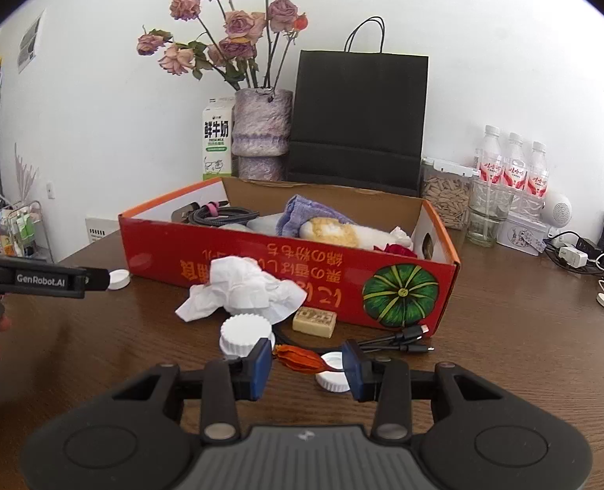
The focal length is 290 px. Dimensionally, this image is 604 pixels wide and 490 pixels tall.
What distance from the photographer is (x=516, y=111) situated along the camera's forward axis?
470 millimetres

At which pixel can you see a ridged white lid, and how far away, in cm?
(245,336), 19.3 cm

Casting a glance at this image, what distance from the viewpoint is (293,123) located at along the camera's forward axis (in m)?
0.545

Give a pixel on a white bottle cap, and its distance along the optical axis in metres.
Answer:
[118, 279], 0.269 metres

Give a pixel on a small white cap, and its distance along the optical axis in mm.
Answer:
(334, 375), 171 mm

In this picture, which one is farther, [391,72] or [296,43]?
[296,43]

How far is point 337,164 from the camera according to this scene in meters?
0.547

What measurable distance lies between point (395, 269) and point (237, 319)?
123 millimetres

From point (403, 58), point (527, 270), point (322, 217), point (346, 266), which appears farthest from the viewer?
point (403, 58)

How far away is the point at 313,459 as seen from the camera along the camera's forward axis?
4.4cm

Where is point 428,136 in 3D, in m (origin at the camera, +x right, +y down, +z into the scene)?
(0.271, -0.244, 0.568)

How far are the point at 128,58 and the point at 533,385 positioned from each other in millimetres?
1217

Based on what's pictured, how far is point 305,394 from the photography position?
6.62 inches

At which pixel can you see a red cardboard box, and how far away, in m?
(267, 264), 0.233 m

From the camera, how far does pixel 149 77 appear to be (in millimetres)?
718

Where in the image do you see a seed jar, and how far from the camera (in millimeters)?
(444, 197), 503 millimeters

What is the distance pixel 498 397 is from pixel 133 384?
10.5 cm

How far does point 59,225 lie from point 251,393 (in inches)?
64.82

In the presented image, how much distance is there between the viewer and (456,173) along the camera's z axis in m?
0.472

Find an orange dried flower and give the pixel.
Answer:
(299, 359)

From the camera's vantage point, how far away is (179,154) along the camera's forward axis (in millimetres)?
780

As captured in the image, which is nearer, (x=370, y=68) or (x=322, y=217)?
(x=322, y=217)

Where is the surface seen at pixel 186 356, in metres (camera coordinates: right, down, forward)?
(-0.085, 0.080, 0.191)
